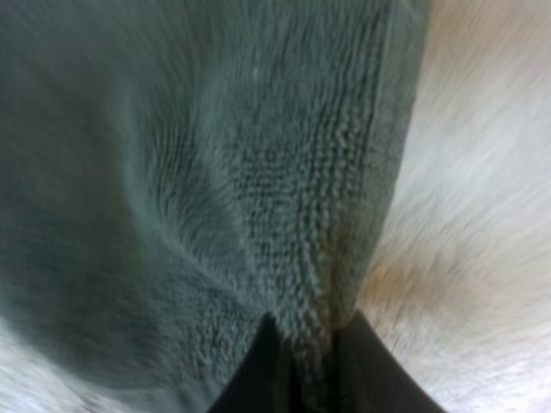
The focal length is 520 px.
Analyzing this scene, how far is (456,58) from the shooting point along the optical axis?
0.12m

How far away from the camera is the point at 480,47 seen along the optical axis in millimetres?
122

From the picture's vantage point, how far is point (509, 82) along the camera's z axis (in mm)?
125

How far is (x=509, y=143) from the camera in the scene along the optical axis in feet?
0.43

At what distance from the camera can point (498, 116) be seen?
128 mm

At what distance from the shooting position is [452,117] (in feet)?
0.42

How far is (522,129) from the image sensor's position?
129 millimetres

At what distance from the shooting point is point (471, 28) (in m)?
0.12
